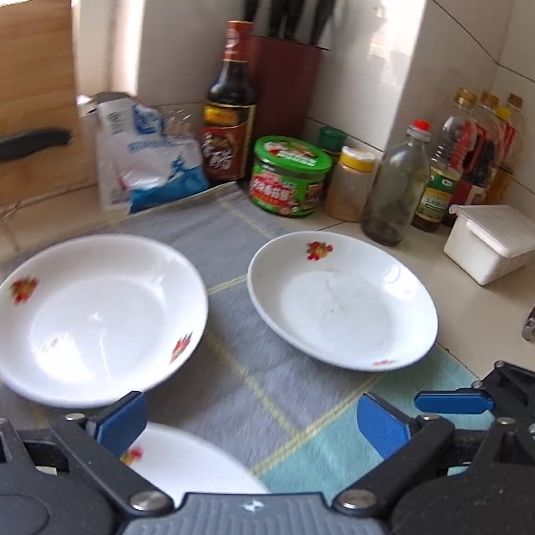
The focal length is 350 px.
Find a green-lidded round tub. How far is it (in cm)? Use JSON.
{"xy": [290, 175], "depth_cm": 42.1}
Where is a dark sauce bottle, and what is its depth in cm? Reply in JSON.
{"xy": [230, 106], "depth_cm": 40.5}
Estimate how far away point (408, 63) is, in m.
0.355
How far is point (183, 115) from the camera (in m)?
0.418
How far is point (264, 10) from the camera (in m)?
0.412
